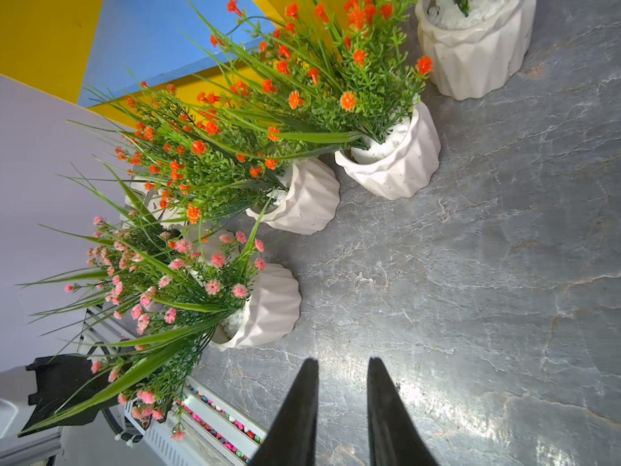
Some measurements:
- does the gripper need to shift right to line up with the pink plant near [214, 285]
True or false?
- False.
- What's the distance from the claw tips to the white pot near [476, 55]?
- 23.9 cm away.
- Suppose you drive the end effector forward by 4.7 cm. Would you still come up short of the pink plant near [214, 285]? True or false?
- True.
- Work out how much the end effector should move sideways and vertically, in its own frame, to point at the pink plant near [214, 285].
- Shift 9.6 cm left and 3.8 cm down.
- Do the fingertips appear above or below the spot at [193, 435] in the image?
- In the image, the fingertips are above the spot at [193, 435].
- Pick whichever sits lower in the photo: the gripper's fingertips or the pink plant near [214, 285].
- The gripper's fingertips are lower in the photo.
